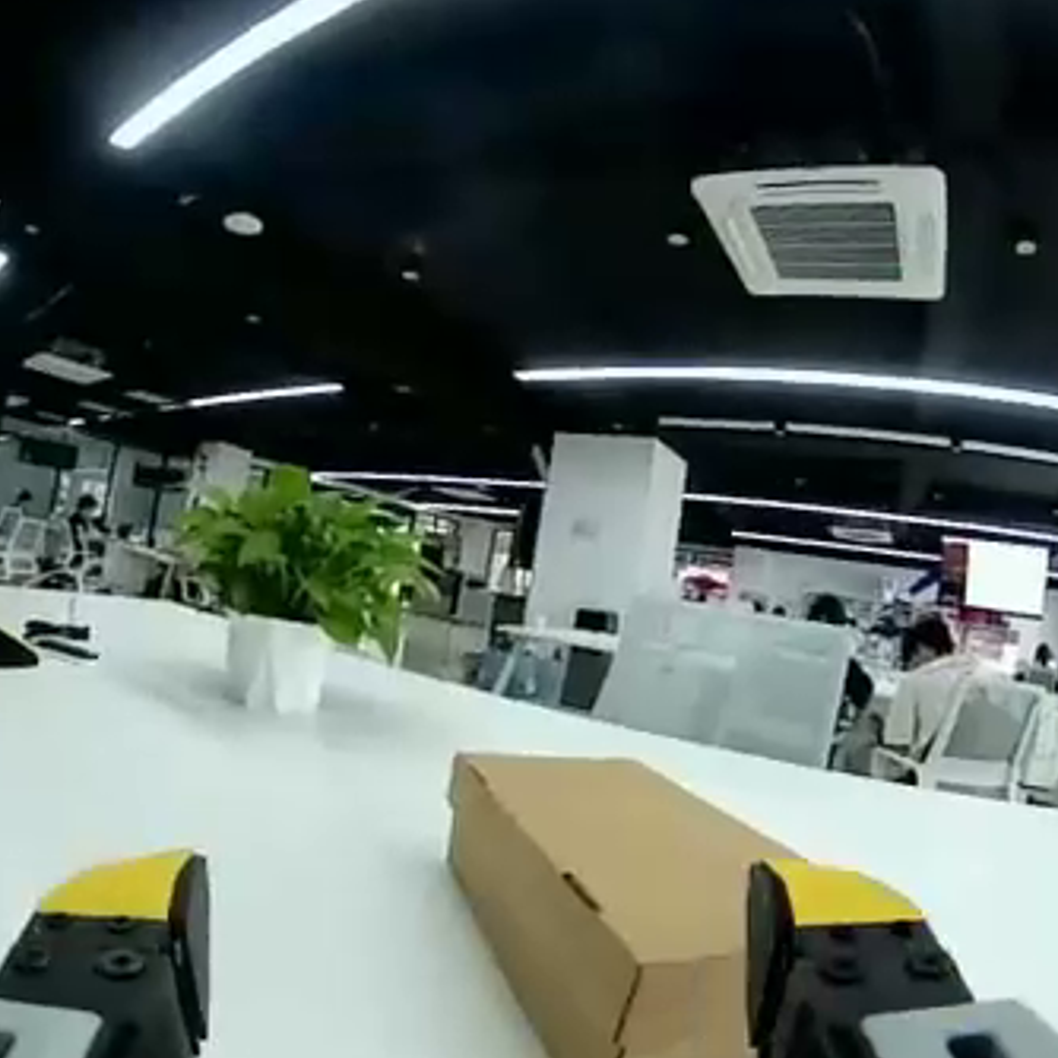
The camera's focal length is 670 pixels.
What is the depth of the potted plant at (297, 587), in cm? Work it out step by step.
True span ≈ 26.9 cm
Endpoints: (229, 613), (417, 544)
Apparent span = sqrt((417 - 229)^2 + (613 - 544)^2) = 200 px
Distance = focal length * true span / apparent span = 670 * 26.9 / 200 = 90.1 cm
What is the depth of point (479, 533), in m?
5.456
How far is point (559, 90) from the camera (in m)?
1.937
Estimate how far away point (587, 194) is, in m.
2.545
